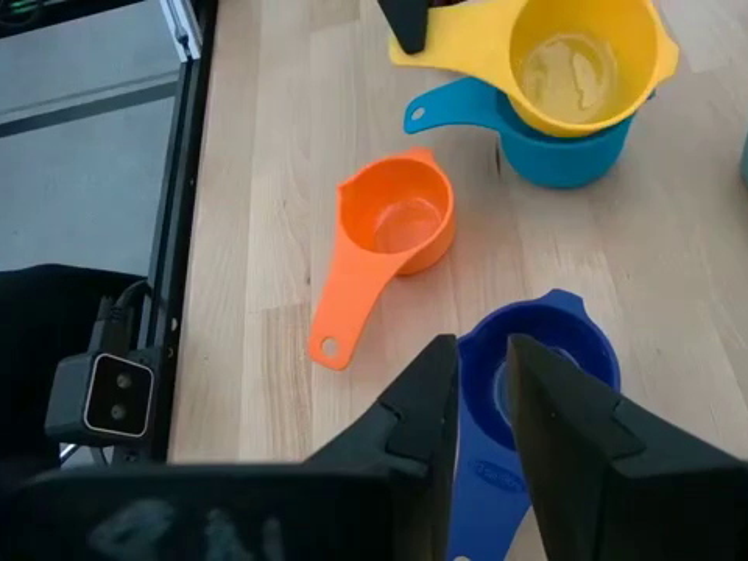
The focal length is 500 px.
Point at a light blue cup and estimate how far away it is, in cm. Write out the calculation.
Pixel: (560, 148)
Edge pixels: (407, 108), (615, 157)
Size in the image = sqrt((615 - 407)**2 + (157 - 108)**2) = 214 px
True size ~ 12.6 cm
Depth = focal length * true size / size in the image = 500 * 12.6 / 214 = 29.4 cm
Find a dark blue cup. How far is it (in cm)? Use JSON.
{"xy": [597, 352], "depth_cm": 23.4}
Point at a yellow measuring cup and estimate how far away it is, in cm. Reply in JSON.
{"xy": [583, 63], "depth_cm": 25.9}
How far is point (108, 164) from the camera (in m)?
1.412
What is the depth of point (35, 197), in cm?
140.3
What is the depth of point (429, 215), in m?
0.320
